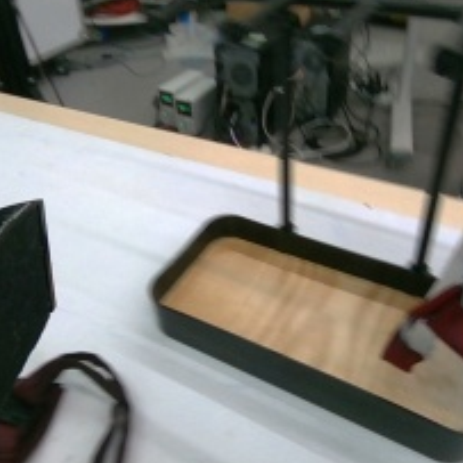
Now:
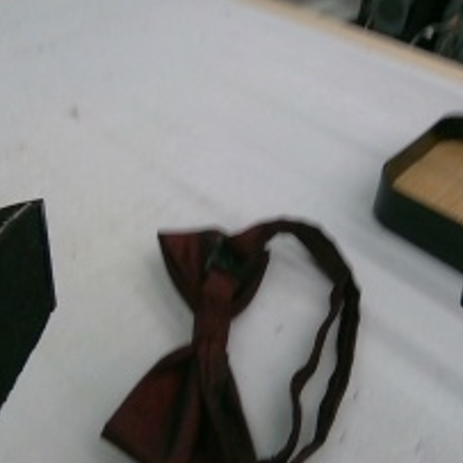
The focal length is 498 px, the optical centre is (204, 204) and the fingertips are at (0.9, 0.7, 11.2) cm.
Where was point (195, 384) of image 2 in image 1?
out of view
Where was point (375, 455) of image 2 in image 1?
out of view
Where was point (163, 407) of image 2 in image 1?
out of view
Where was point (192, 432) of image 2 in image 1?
out of view
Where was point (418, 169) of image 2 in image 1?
[191, 273]
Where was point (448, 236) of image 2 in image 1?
[212, 335]
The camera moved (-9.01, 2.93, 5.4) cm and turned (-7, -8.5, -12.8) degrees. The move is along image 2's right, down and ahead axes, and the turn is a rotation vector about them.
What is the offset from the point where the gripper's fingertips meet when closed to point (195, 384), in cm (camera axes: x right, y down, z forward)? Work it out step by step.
Match in image 1: out of view, so can't triangulate
Depth ≈ 18.8 cm
Right of the camera = (x − centre x) × depth / focal length = (195 − 204) × 18.8 / 498 = -0.3 cm
Down from the camera = (y − centre y) × depth / focal length = (384 − 204) × 18.8 / 498 = 6.8 cm
Offset = (right, down, depth) − fingertips = (-0.3, 6.8, 18.8) − (0.9, 0.7, 11.2) = (-1.2, 6.1, 7.6) cm
Would the fingertips close on that exact spot? no
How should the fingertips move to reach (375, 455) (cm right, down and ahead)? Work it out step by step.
Match in image 1: out of view, so can't triangulate
Depth ≈ 18.7 cm
Right of the camera = (x − centre x) × depth / focal length = (375 − 204) × 18.7 / 498 = 6.4 cm
Down from the camera = (y − centre y) × depth / focal length = (455 − 204) × 18.7 / 498 = 9.4 cm
Offset = (right, down, depth) − fingertips = (6.4, 9.4, 18.7) − (0.9, 0.7, 11.2) = (5.5, 8.7, 7.5) cm
Would the fingertips close on that exact spot? no
